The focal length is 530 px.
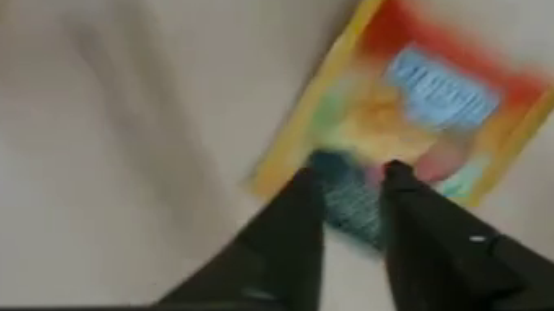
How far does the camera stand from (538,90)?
0.151 metres

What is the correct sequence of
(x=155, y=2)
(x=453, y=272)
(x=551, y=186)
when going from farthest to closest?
(x=551, y=186)
(x=155, y=2)
(x=453, y=272)

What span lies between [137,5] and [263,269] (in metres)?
0.101

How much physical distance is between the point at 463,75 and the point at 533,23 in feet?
0.084

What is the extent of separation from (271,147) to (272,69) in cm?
2.4

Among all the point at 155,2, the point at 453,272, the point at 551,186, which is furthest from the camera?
the point at 551,186

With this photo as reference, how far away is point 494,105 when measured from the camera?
14.9cm

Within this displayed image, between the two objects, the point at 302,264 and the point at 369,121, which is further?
the point at 369,121

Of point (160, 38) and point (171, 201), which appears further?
point (171, 201)

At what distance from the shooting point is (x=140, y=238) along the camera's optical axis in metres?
0.175

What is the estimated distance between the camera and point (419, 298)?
8.0 cm

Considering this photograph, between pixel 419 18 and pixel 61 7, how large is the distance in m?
0.098

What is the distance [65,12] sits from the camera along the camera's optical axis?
0.476ft

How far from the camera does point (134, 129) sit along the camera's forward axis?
159 millimetres

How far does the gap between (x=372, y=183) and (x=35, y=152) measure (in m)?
0.101

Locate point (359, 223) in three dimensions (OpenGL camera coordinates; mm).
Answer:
(26, -21, -169)

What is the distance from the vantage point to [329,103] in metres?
0.152

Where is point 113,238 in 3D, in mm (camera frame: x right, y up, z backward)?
(-52, -26, -175)

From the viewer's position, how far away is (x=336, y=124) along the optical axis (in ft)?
0.506

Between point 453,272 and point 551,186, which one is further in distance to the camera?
point 551,186

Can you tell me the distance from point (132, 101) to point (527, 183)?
0.406ft

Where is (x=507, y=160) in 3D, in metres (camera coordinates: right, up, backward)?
(0.070, -0.001, -0.159)

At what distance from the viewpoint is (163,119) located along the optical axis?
15.8 centimetres
